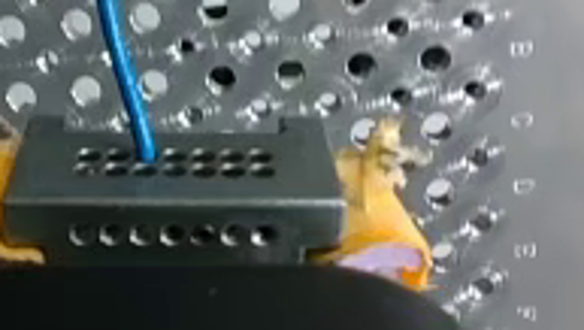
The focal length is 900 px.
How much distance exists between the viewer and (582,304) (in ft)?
0.931

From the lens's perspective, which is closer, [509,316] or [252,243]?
[252,243]

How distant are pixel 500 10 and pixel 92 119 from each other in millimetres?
120

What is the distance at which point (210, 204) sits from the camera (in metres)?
0.112

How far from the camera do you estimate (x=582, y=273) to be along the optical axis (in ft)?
0.922

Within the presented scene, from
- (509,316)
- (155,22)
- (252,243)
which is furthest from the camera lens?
(509,316)

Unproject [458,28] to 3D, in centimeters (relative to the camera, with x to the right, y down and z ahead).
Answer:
(4.6, -3.8, 25.9)

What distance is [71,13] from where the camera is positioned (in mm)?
255

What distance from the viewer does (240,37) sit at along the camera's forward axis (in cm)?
25.8

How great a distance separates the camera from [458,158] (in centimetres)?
27.0

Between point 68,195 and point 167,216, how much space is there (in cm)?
1.3

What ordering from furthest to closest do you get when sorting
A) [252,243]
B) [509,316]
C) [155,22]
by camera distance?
[509,316] → [155,22] → [252,243]

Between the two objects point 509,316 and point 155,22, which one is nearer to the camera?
point 155,22

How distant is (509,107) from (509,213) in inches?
1.25

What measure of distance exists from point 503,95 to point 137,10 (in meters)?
0.106

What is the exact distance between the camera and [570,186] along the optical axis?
0.273 m

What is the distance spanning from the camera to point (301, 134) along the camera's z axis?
128 millimetres

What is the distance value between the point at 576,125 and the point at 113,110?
132 mm

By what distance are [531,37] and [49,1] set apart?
135 mm

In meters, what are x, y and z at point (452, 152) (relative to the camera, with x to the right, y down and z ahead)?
(0.046, -0.004, 0.269)

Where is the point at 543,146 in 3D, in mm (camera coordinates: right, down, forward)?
(70, -5, 269)

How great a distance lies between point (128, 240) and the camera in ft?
0.372

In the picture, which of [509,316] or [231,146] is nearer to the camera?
[231,146]
